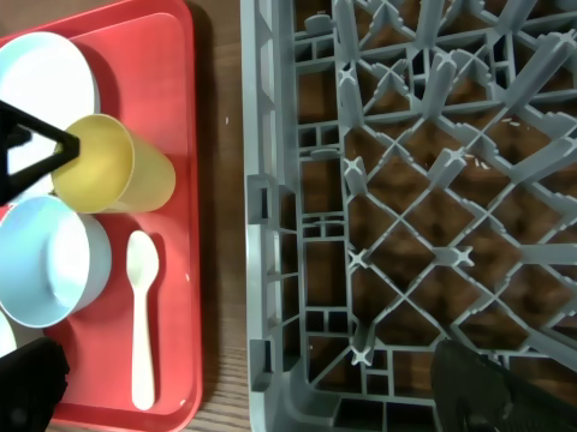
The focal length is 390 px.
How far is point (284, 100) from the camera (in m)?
0.289
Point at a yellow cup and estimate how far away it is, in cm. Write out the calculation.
Pixel: (96, 178)
Opposite edges: (83, 212), (137, 137)
Apparent size = √((137 − 83)² + (212 − 137)²) = 92 px
True size ≈ 7.1 cm
Distance = focal length × true size ÷ apparent size = 390 × 7.1 ÷ 92 = 30.1 cm
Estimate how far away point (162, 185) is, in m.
0.333
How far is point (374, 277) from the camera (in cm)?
29.0
